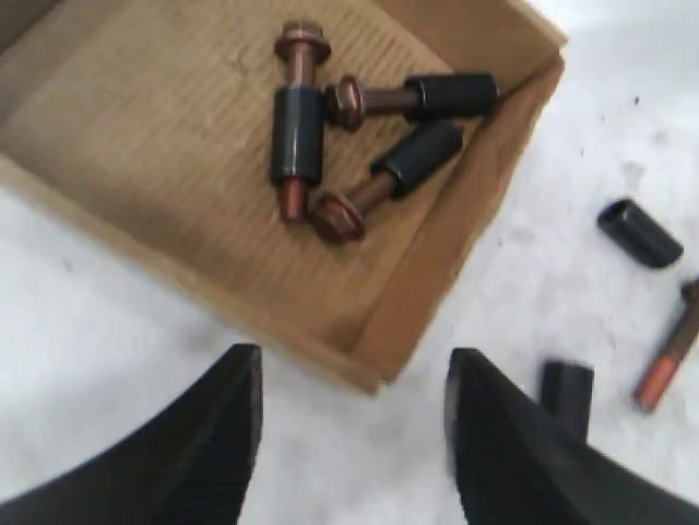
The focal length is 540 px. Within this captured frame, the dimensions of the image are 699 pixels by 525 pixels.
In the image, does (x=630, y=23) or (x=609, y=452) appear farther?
(x=630, y=23)

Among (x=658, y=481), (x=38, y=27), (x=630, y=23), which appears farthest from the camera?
(x=630, y=23)

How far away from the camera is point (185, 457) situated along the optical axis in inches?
2.85

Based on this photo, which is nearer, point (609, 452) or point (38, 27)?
point (38, 27)

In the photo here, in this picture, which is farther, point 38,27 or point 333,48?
point 333,48

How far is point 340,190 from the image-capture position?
0.190 meters

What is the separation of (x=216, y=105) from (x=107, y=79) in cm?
3.4

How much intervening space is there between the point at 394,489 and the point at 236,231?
100 mm

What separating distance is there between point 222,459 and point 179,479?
0.073ft

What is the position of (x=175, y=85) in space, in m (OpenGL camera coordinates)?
(-0.057, 0.050, -0.178)

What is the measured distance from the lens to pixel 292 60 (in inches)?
7.23

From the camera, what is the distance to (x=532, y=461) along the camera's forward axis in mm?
75

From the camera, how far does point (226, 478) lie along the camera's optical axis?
9.2 cm

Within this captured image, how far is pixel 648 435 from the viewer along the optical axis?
0.725 feet

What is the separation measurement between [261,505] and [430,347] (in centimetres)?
7.6

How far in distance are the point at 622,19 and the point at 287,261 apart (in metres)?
0.211

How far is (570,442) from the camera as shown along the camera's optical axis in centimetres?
8.1

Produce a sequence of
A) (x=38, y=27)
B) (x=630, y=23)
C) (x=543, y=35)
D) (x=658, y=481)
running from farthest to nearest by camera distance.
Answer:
1. (x=630, y=23)
2. (x=658, y=481)
3. (x=543, y=35)
4. (x=38, y=27)

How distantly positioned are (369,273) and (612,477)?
0.122 meters

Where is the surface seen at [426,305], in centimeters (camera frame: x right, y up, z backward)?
(2.2, -1.9, -15.4)

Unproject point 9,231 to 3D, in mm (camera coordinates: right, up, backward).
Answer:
(-96, 2, -153)

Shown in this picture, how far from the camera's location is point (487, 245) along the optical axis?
0.693 ft

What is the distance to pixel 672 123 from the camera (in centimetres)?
26.4
